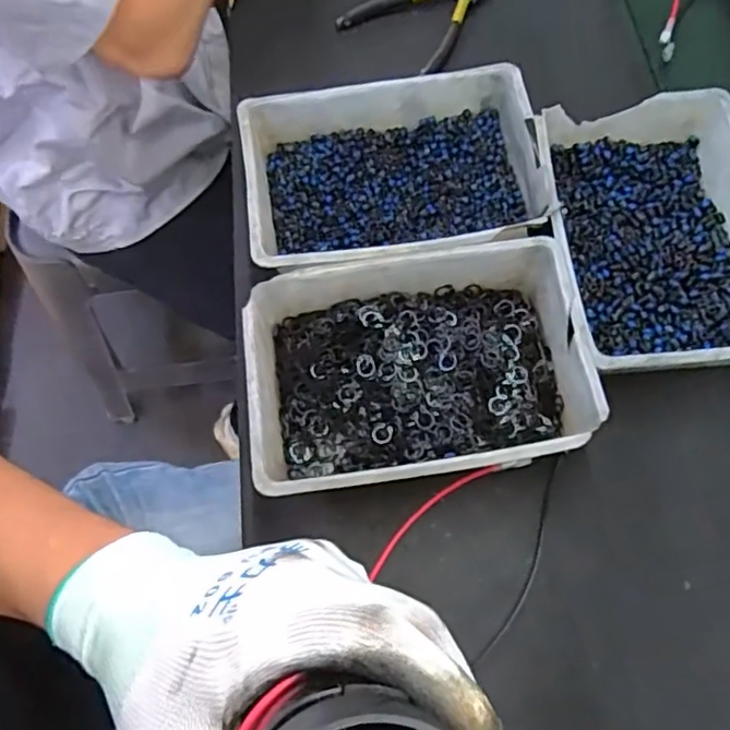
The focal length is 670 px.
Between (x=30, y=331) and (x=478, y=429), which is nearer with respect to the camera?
(x=478, y=429)

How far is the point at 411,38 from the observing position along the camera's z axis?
1.978 feet

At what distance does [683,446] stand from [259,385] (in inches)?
10.76

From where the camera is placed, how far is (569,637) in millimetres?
386

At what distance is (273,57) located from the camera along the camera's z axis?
0.594 m

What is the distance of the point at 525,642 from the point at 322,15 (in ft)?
1.702

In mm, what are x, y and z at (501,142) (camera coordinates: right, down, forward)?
(104, -169, 508)

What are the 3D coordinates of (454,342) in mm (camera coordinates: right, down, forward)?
(59, -15, 439)

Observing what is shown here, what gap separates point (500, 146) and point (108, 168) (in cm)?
39.0

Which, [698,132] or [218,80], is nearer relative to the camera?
[698,132]

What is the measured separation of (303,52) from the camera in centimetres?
59.6

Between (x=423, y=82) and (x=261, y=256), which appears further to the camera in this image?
(x=423, y=82)

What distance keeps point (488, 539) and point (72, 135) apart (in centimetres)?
49.0

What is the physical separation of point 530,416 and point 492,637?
0.442ft

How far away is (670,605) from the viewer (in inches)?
15.43

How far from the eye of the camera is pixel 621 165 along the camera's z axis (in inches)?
19.84

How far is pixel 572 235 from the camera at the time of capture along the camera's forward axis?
0.476 meters

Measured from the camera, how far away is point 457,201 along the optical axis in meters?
0.489

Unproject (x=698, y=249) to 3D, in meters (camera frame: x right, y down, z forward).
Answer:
(0.235, -0.081, 0.470)

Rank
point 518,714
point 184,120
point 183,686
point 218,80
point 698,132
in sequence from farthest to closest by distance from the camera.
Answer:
1. point 218,80
2. point 184,120
3. point 698,132
4. point 518,714
5. point 183,686

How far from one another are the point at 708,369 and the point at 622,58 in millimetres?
349

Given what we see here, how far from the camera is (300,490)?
0.373m

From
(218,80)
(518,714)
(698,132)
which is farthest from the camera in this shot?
(218,80)
